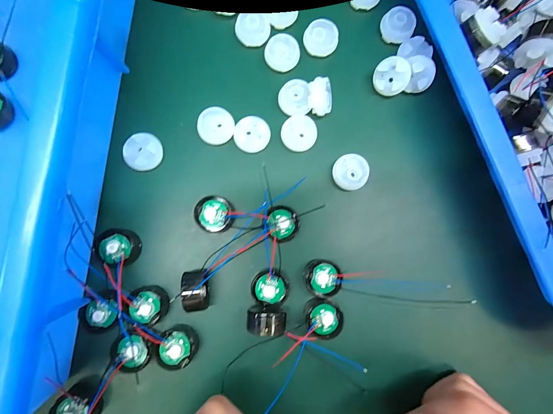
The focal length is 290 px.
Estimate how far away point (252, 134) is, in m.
0.166
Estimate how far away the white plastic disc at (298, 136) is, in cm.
17.0
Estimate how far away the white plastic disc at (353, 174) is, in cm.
16.9
